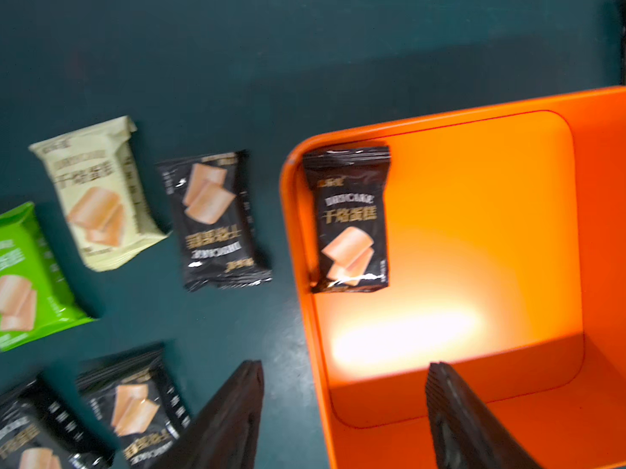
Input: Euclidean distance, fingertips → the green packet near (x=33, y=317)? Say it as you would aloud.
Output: twenty centimetres
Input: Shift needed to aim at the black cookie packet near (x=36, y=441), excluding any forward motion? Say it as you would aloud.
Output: nineteen centimetres left, ten centimetres down
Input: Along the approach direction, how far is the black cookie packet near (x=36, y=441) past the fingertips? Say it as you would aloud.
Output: four centimetres
